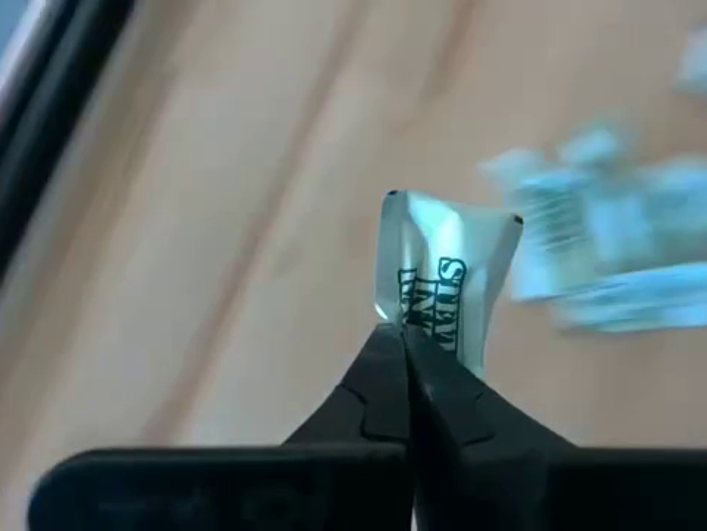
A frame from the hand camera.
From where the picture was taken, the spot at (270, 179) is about 20 cm away.
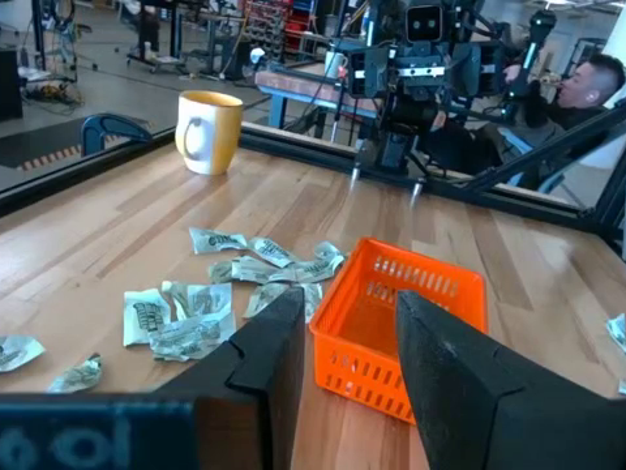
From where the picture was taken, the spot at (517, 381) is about 6 cm away.
